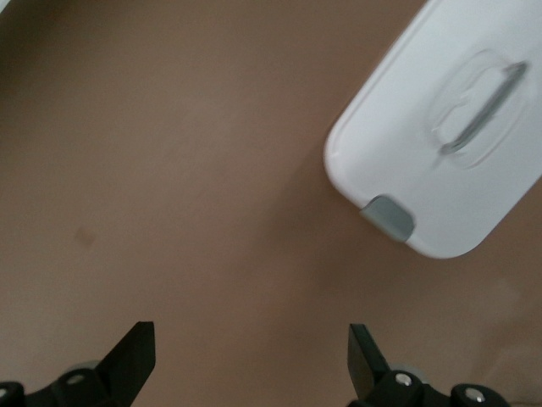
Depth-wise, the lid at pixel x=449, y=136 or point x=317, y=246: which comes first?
the lid at pixel x=449, y=136
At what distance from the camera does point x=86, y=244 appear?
~52.6 cm
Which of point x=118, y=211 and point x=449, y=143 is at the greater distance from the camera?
point x=118, y=211
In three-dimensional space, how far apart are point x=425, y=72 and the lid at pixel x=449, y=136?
~7.8 cm
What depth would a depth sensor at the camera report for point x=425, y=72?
~36.0 cm
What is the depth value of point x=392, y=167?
~38.3 cm
